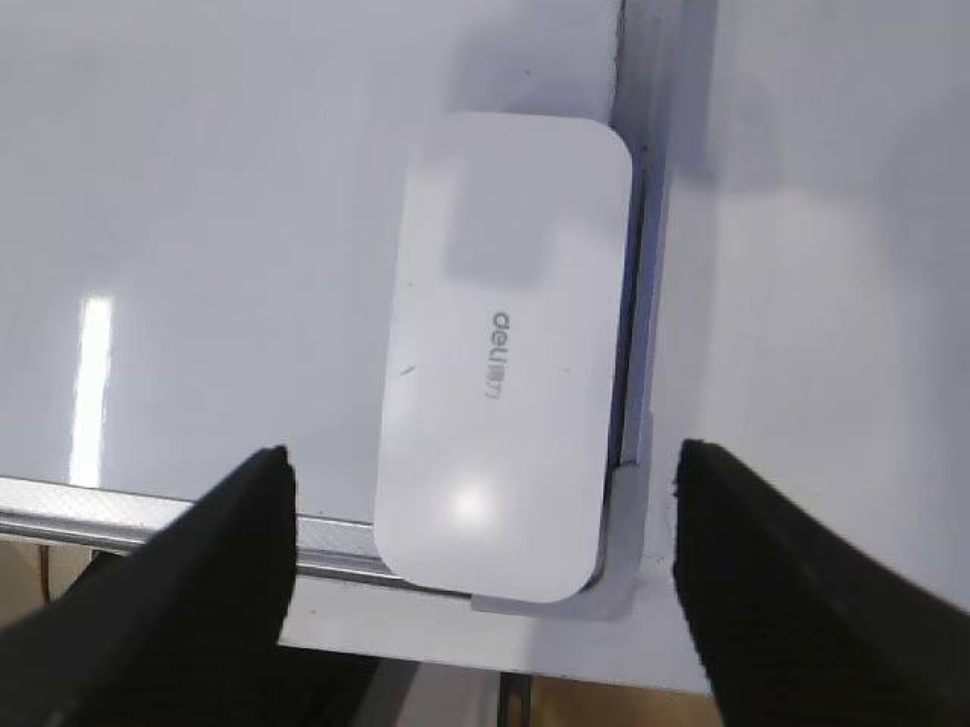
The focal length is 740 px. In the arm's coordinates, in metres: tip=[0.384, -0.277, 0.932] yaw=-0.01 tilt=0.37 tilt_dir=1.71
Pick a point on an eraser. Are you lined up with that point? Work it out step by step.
Eraser: pixel (500, 356)
Where the gripper would land: (494, 408)
Gap right in the image: about 0.002 m
Gap up in the image: about 0.015 m
Image right, in the arm's axes = (cos(yaw), sin(yaw)) = (cos(-0.01), sin(-0.01)) = (1.000, -0.010)
Image up, in the arm's axes = (-sin(yaw), cos(yaw)) = (0.010, 1.000)
Move = gap right * image right + gap up * image up = 0.002 * (1.000, -0.010) + 0.015 * (0.010, 1.000) = (0.002, 0.015) m
Target = tip + move = (0.384, -0.277) + (0.002, 0.015) = (0.386, -0.262) m
Length of the move = sqrt(0.002^2 + 0.015^2) = 0.015 m
Lined up (within 0.02 m)? 0.015 < 0.02, so yes
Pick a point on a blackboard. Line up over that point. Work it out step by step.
Blackboard: pixel (212, 229)
Where the gripper would land: (494, 408)
Gap right in the image: about -0.093 m
Gap up in the image: about 0.054 m
Image right, in the arm's axes = (cos(yaw), sin(yaw)) = (cos(-0.01), sin(-0.01)) = (1.000, -0.010)
Image up, in the arm's axes = (-sin(yaw), cos(yaw)) = (0.010, 1.000)
Move = gap right * image right + gap up * image up = -0.093 * (1.000, -0.010) + 0.054 * (0.010, 1.000) = (-0.092, 0.055) m
Target = tip + move = (0.384, -0.277) + (-0.092, 0.055) = (0.292, -0.222) m
Length of the move = sqrt((-0.092)^2 + 0.055^2) = 0.107 m
Already lined up (within 0.02 m)? 0.107 >= 0.02, so no
